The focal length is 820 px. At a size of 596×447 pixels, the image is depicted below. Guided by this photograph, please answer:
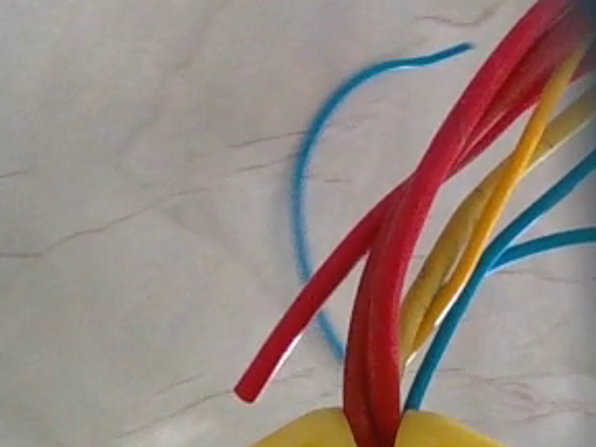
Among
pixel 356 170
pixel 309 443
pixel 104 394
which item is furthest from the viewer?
pixel 356 170

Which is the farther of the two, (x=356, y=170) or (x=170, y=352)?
(x=356, y=170)

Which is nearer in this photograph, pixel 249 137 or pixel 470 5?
pixel 249 137

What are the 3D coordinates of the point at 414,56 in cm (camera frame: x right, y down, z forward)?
(2.4, -3.4, 16.4)

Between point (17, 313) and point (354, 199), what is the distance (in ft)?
0.215

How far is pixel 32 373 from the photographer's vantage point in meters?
0.121

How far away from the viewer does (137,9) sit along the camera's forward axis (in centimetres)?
12.5

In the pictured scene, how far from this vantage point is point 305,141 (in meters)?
0.149

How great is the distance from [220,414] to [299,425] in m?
0.055

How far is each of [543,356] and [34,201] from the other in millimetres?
134

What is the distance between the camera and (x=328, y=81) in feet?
0.494

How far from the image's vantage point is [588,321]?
0.214 meters

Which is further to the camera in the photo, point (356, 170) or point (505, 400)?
point (505, 400)

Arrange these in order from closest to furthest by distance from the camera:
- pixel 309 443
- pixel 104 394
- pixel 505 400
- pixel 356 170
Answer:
1. pixel 309 443
2. pixel 104 394
3. pixel 356 170
4. pixel 505 400

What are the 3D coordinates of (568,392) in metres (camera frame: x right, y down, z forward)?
(0.071, 0.044, 0.211)

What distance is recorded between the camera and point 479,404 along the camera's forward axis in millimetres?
187

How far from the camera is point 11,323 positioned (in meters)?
0.118

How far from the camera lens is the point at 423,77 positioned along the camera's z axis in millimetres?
167

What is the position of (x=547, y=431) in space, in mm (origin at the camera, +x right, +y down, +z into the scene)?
(63, 53, 205)

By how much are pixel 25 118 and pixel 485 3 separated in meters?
0.106

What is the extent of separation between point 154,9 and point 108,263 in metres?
0.040

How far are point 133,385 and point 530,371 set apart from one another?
10.7cm

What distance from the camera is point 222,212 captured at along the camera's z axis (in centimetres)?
13.8
